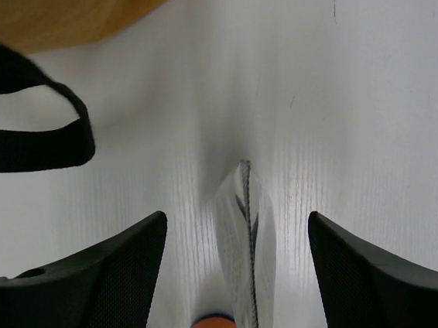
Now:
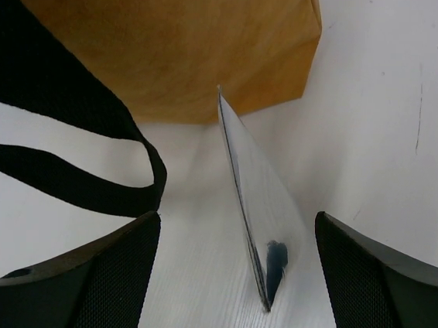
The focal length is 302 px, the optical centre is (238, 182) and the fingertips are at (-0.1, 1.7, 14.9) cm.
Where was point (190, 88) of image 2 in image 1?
[75, 1]
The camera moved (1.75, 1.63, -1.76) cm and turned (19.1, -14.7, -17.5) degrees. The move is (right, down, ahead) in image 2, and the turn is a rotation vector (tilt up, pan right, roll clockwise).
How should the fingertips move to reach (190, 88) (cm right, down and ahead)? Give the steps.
Same point in image 1: (75, 1)
Lens distortion: small
With the camera's turn undone = (75, 1) rotated by (-19.1, 14.7, 17.5) degrees = (213, 105)
Shift in x = 213 - 190 = 23 px
Pixels from centre = 213 - 238 = -25 px
Depth = (focal length × move right - pixels from centre × move ahead) / shift = (302 × 1.75 - (-25) × (-1.76)) / 23 = (528.5 - 44) / 23 = 484.5 / 23 = 21.1 cm
Right of the camera = (x - centre x) × depth / focal length = (190 - 238) × 21.1 / 302 = -3.4 cm
Down from the camera = (y - centre y) × depth / focal length = (88 - 182) × 21.1 / 302 = -6.6 cm
From the fingertips = (right, down, depth) - fingertips = (-3.4, -6.6, 21.1) - (-0.1, 1.7, 14.9) = (-3.3, -8.3, 6.2) cm
Between the fingers? no
